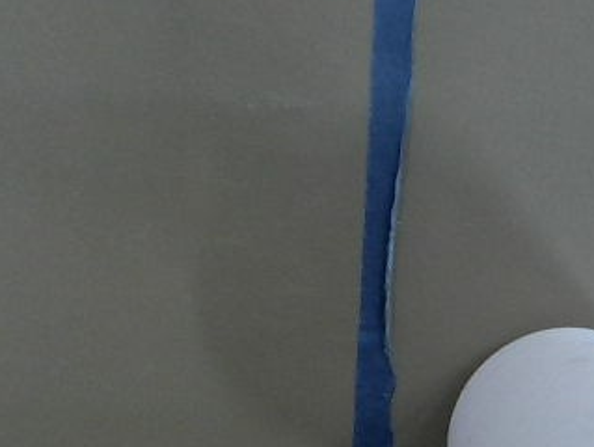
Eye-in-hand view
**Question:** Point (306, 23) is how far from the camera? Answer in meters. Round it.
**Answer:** 0.20 meters

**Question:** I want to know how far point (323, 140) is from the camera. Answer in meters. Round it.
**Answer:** 0.21 meters

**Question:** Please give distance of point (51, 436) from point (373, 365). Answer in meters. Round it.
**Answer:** 0.08 meters

